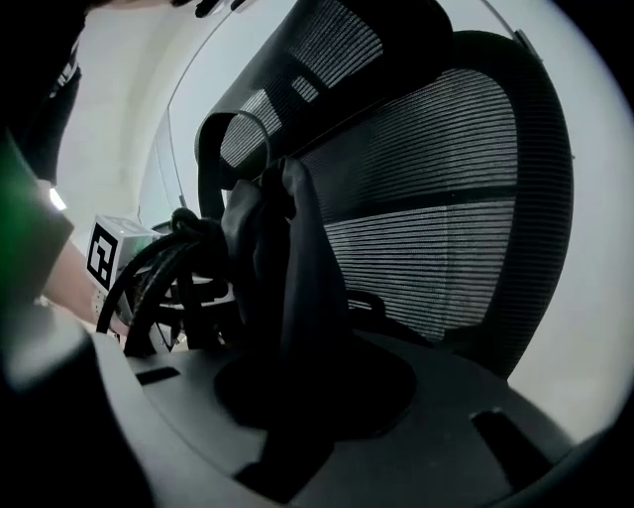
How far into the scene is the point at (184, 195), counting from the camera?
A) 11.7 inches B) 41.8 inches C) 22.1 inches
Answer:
C
